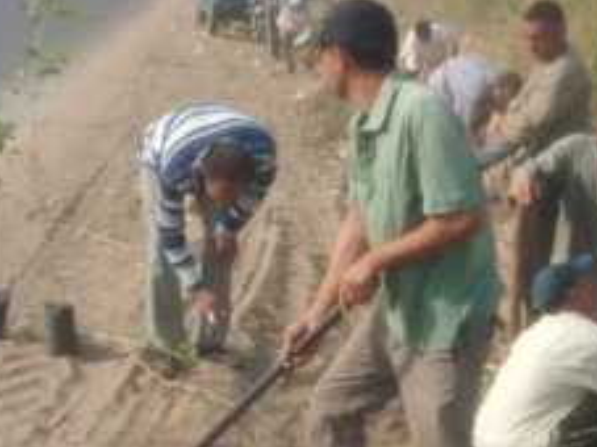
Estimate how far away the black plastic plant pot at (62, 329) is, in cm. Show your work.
Edge pixels: (60, 302), (63, 357)
Actual size ~ 23.4 cm
Apparent size = sqrt((63 - 60)**2 + (357 - 302)**2) = 55 px
Focal length ~ 1620 px
Distance from the camera = focal length * actual size / apparent size = 1620 * 23.4 / 55 = 689.2 cm
